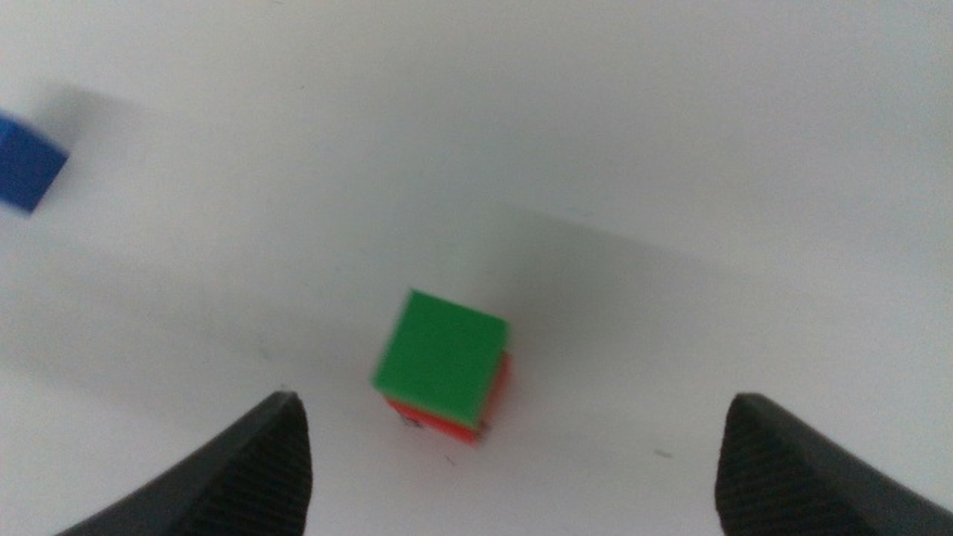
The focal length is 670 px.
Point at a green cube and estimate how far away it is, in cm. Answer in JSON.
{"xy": [440, 352], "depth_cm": 30.0}
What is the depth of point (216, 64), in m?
0.47
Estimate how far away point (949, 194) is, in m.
0.42
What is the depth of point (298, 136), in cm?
45.5
